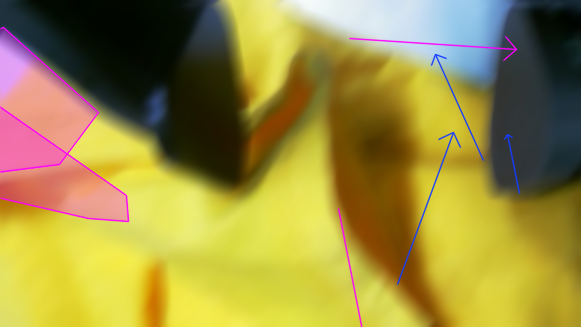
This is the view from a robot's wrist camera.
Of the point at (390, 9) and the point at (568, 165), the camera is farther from the point at (390, 9).
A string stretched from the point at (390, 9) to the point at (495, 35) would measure 0.046 metres.
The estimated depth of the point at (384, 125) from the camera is 0.166 metres.
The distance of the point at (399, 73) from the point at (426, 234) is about 0.064 metres.
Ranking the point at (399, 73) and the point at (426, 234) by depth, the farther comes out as the point at (399, 73).
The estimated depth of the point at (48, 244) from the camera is 0.198 metres.
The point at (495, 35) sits 0.166 metres from the camera.
